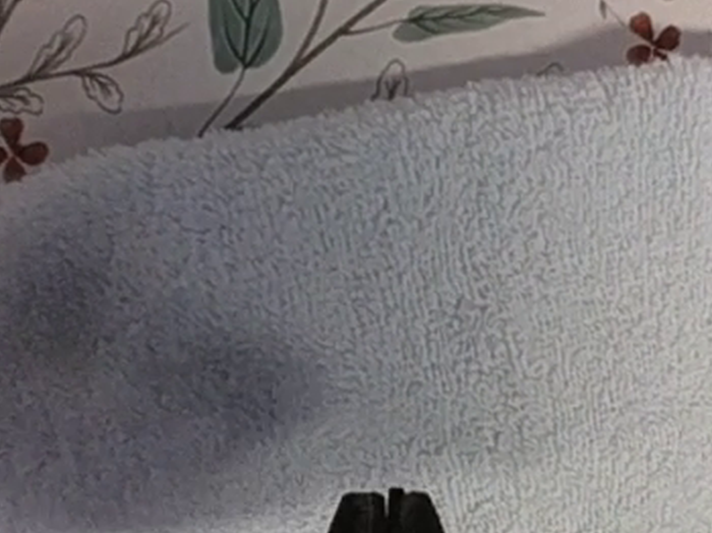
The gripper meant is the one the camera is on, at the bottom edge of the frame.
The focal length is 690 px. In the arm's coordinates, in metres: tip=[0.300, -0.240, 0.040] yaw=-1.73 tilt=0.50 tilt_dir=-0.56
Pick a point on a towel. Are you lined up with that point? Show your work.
Towel: pixel (686, 322)
Spot straight below the gripper: (355, 451)
Gap right in the image ≈ 0.071 m
Gap up in the image ≈ 0.019 m
Image right, in the arm's axes = (cos(yaw), sin(yaw)) = (cos(-1.73), sin(-1.73)) = (-0.159, -0.987)
Image up, in the arm's axes = (-sin(yaw), cos(yaw)) = (0.987, -0.159)
Move = gap right × image right + gap up × image up = 0.071 × (-0.159, -0.987) + 0.019 × (0.987, -0.159) = (0.007, -0.073) m
Goal = tip + move = (0.300, -0.240) + (0.007, -0.073) = (0.307, -0.313) m
Length of the move = √(0.007² + (-0.073)²) = 0.073 m
Lined up (within 0.02 m)? 0.073 ≥ 0.02, so no
